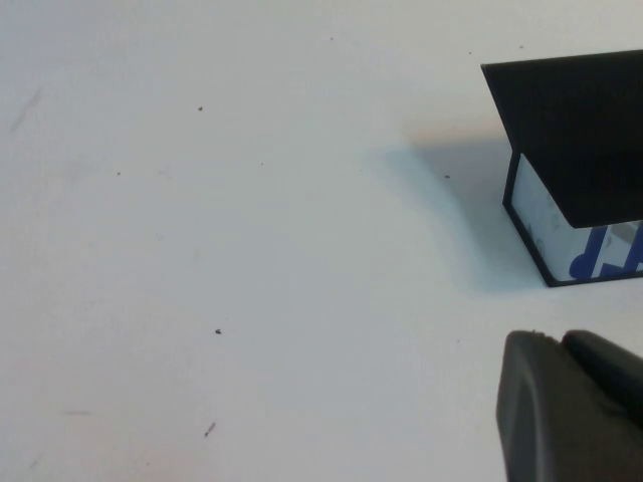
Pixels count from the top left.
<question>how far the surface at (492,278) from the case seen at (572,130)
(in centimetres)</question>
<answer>8.4</answer>
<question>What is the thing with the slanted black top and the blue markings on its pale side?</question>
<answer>It looks like a small box with its black lid partly open.</answer>
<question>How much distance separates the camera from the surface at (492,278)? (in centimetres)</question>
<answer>30.3</answer>
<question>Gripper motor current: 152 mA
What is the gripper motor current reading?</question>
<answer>152 mA</answer>
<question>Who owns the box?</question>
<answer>Can't tell from the photo.</answer>
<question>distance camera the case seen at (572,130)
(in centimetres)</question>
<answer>30.4</answer>
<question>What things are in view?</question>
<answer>A box, a white surface and part of a dark gripper.</answer>
